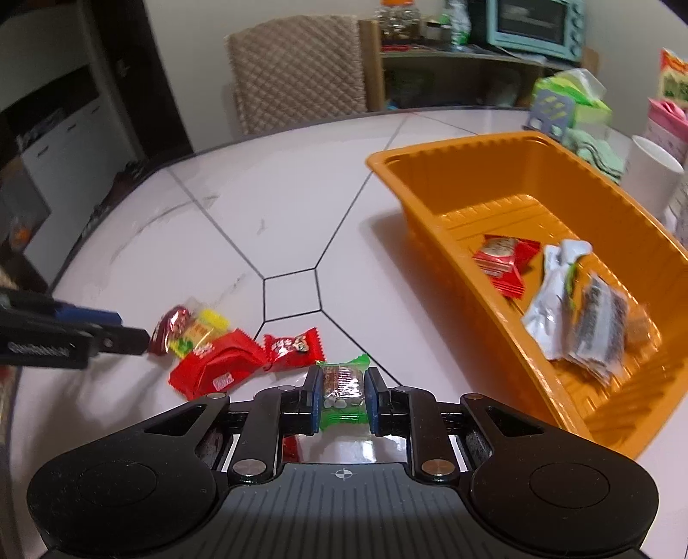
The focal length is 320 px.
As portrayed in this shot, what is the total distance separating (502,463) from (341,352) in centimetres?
16.7

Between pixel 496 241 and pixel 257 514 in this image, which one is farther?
pixel 496 241

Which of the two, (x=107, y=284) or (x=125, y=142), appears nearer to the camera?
(x=107, y=284)

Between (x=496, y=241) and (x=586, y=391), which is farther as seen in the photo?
(x=496, y=241)

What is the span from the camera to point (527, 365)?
125mm

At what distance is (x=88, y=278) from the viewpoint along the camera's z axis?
317 millimetres

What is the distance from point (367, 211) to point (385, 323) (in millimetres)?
134

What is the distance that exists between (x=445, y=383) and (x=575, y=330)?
0.105 metres

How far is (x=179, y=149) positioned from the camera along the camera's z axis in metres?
2.386

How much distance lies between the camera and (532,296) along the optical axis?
21.9cm

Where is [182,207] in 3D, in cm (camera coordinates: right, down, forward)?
(-21.1, -11.7, 37.4)

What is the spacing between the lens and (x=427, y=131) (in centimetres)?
42.8

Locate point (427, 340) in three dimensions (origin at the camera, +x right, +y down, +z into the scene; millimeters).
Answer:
(57, 30, 215)

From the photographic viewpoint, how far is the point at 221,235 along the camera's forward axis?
0.320 meters

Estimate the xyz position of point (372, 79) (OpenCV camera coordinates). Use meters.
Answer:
(0.088, -0.669, 0.824)

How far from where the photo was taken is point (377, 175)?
23.0cm

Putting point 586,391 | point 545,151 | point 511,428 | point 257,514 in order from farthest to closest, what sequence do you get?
point 545,151 > point 586,391 > point 511,428 > point 257,514

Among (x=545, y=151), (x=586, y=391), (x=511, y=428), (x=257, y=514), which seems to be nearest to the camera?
(x=257, y=514)

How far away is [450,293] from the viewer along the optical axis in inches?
9.33

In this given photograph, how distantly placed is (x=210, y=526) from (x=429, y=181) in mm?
285

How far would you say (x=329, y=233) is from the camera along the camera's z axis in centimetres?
29.7

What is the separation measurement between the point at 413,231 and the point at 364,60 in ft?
2.940

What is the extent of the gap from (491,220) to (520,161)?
8.4cm
